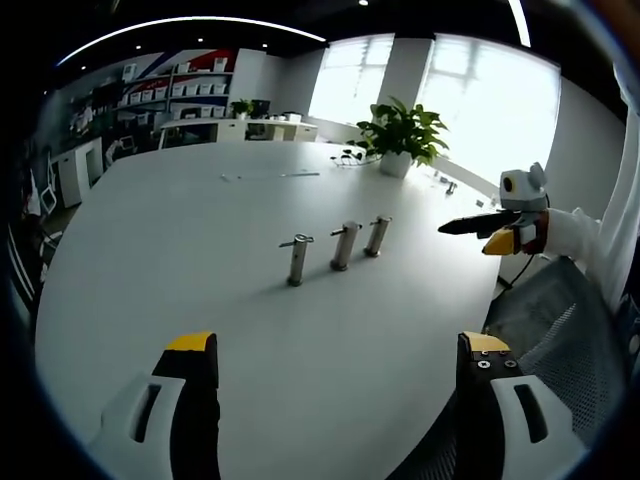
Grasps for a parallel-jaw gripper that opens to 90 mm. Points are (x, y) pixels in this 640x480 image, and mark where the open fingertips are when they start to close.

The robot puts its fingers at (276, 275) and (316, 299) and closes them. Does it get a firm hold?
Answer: No

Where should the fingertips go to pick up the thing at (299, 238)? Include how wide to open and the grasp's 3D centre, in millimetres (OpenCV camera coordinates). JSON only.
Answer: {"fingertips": [[279, 252], [313, 272]], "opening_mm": 46, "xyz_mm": [-40, 20, 225]}

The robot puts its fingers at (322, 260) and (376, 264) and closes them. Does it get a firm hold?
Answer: No

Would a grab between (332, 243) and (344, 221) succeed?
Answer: No

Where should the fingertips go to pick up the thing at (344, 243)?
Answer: [[335, 236], [358, 253]]

